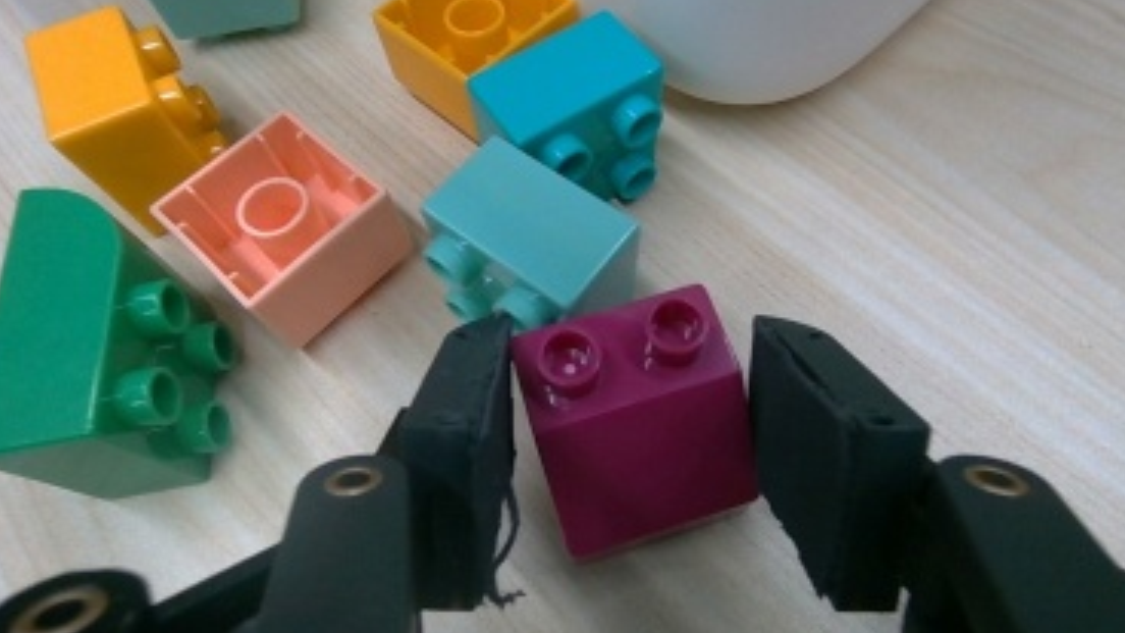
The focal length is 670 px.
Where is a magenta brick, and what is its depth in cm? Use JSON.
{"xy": [625, 371], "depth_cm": 8.5}
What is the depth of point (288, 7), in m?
0.164
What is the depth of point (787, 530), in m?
0.083
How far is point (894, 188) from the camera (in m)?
0.143
